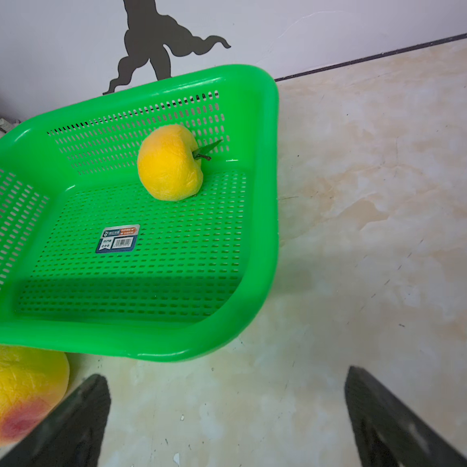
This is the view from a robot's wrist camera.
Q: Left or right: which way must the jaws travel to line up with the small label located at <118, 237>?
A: left
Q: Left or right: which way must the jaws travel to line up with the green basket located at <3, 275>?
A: left
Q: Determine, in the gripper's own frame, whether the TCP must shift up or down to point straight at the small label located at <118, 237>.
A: down
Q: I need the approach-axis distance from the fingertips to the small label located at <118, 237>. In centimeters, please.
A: ~23.4 centimeters
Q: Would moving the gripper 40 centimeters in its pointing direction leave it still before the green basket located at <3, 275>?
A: no
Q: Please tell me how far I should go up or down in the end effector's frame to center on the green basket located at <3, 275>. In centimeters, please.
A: down by 10.4 centimeters
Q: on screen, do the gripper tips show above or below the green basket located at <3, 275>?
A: below
